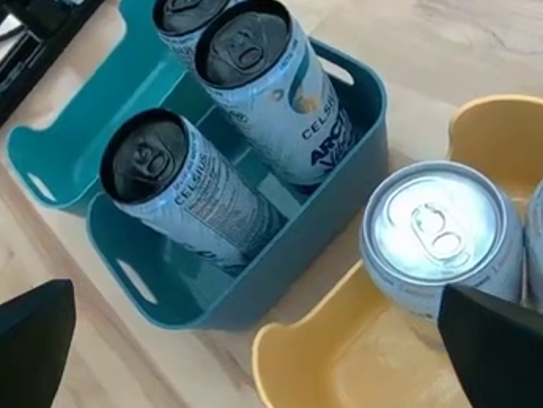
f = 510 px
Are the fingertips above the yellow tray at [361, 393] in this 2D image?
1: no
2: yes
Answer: 2
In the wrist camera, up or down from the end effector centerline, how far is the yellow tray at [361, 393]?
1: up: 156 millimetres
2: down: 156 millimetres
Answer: 2
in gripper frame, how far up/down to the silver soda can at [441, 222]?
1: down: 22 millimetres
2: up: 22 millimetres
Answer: 1
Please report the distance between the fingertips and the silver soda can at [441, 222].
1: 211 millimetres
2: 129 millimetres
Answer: 2
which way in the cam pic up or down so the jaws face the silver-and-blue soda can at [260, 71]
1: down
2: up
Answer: 2
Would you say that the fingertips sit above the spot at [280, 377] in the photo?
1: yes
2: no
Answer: 1
